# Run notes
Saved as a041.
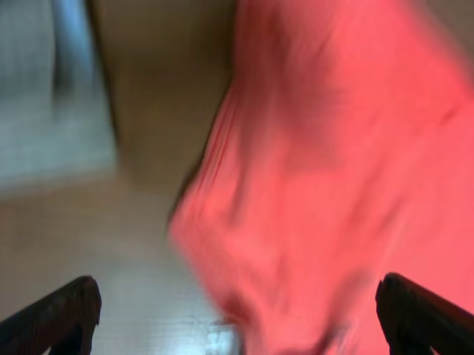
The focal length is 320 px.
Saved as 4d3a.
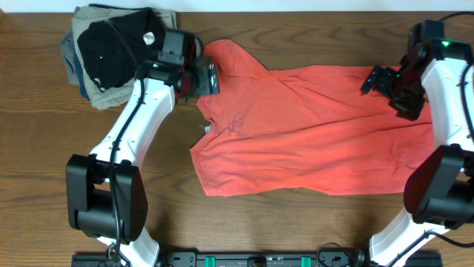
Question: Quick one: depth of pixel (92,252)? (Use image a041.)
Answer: 19.9 centimeters.

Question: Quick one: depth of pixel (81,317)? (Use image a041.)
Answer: 8.5 centimeters.

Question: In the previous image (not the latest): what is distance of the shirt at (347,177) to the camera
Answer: 23.0 centimeters.

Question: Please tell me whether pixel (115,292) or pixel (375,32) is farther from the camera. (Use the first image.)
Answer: Pixel (375,32).

